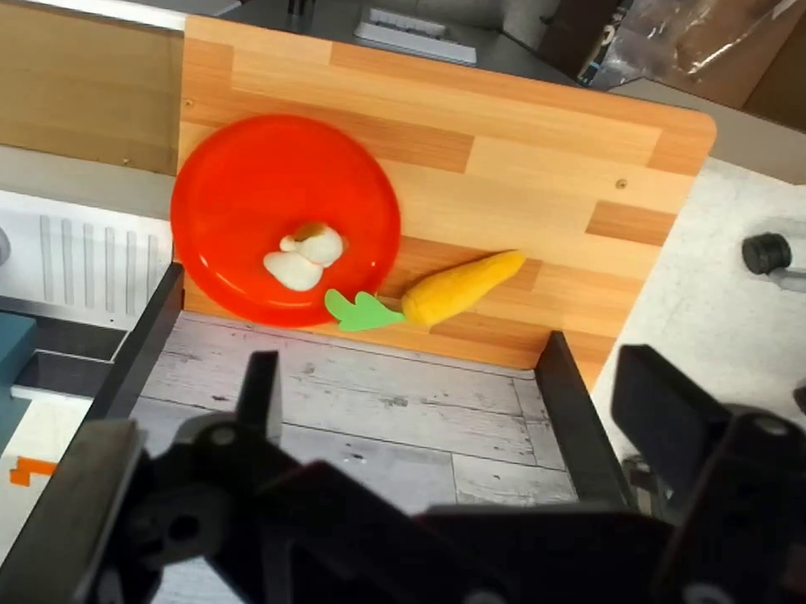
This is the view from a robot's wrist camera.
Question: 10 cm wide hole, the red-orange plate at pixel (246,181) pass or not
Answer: No

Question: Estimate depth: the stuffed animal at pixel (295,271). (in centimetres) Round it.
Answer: 49 cm

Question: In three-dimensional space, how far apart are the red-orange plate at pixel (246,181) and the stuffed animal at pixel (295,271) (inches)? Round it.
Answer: 3 in

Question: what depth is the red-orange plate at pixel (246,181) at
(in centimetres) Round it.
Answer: 49 cm

